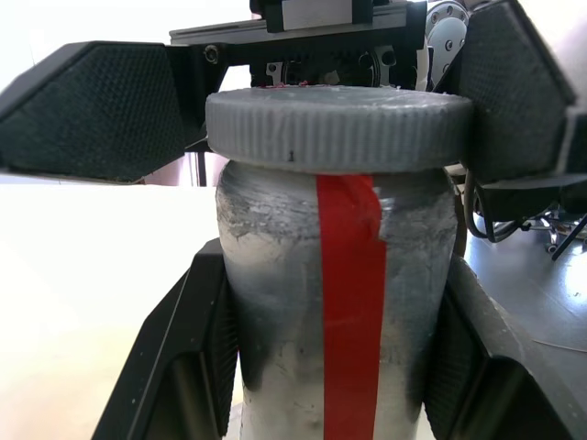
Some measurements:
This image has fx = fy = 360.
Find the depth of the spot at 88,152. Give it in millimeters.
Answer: 63 mm
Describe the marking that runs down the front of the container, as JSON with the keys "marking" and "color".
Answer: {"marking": "vertical stripe", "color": "red"}
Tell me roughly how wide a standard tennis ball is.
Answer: A standard tennis ball is about 6.7 centimetres in diameter.
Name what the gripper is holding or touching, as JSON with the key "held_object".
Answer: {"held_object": "lidded container"}
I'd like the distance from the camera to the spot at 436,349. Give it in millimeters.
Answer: 71 mm
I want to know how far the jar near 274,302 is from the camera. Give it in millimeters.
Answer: 64 mm
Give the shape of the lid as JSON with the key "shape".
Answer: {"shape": "round"}
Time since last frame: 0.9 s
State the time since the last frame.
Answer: 0.9 s
